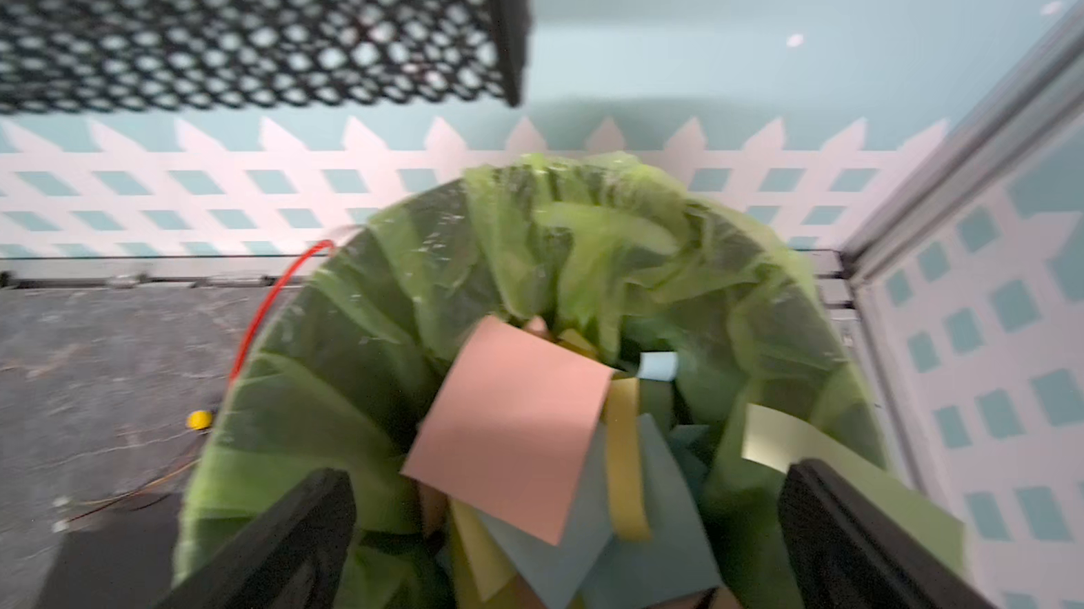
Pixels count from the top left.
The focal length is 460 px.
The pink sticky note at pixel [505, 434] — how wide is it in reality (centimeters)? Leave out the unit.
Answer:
7.4
